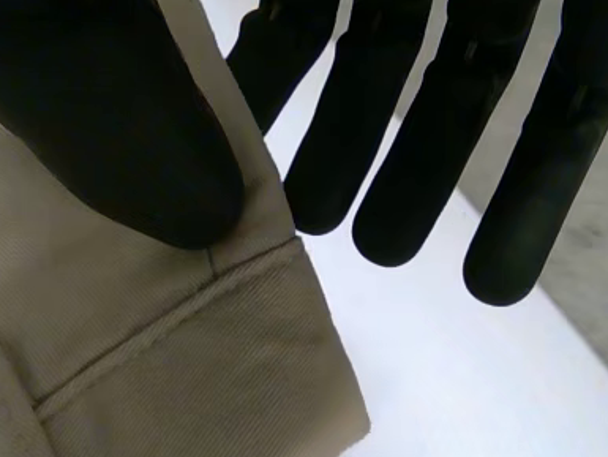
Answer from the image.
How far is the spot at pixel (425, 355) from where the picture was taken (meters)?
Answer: 0.432 m
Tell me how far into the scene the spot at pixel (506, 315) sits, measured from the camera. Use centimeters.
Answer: 55.8 cm
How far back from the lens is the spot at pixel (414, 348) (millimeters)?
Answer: 429 mm
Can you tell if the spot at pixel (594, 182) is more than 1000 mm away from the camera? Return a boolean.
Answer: False
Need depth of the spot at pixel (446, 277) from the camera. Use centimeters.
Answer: 53.3 cm
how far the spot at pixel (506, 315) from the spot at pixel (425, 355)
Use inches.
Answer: 6.3 in
